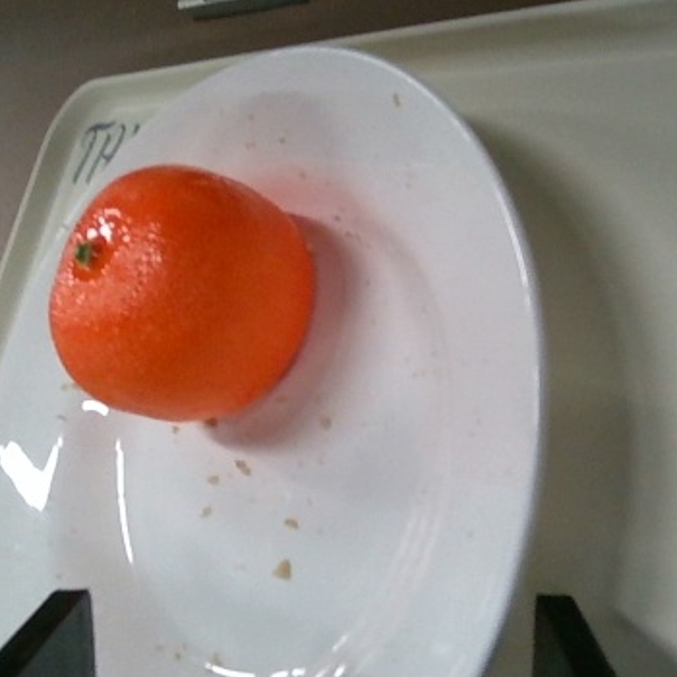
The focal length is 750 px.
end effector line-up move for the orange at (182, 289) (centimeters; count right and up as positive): [-3.5, 6.9]
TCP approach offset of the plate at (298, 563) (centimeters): 4.2
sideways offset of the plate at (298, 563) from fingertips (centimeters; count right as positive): -0.9
